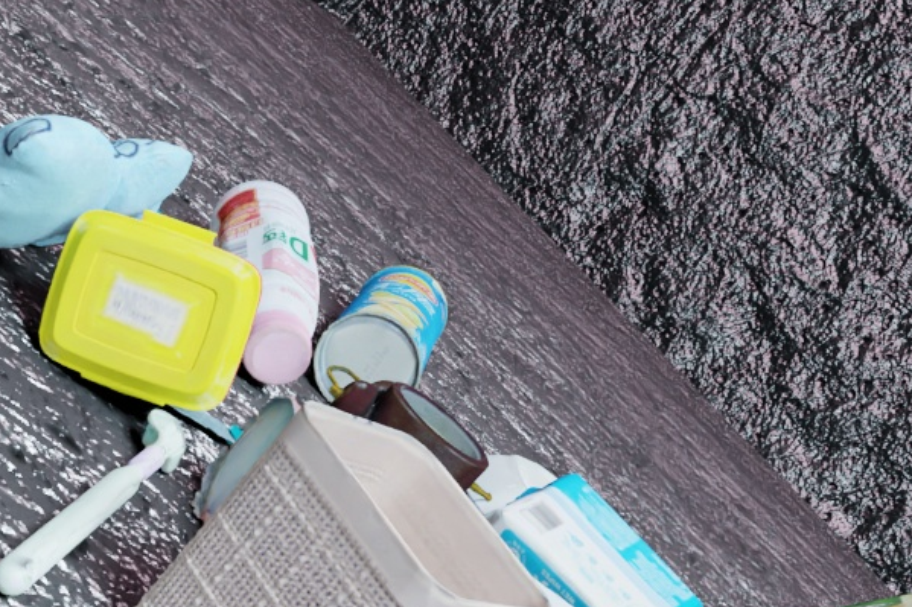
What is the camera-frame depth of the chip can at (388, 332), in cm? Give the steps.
Edges: (322, 332), (442, 332)
Physical size parallel to the image plane ≈ 8.5 cm
Size in the image = 442 - 322 = 120 px
Focal length ≈ 1400 px
Distance from the camera = focal length * physical size / size in the image = 1400 * 8.5 / 120 = 99.2 cm
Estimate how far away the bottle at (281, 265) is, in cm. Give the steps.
Edges: (250, 180), (294, 381)
Physical size parallel to the image plane ≈ 12.9 cm
Size in the image = sqrt((294 - 250)^2 + (381 - 180)^2) = 206 px
Distance from the camera = focal length * physical size / size in the image = 1400 * 12.9 / 206 = 87.7 cm
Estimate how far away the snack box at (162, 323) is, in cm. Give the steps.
Edges: (53, 271), (248, 337)
Physical size parallel to the image plane ≈ 9.7 cm
Size in the image = sqrt((248 - 53)^2 + (337 - 271)^2) = 206 px
Distance from the camera = focal length * physical size / size in the image = 1400 * 9.7 / 206 = 65.9 cm
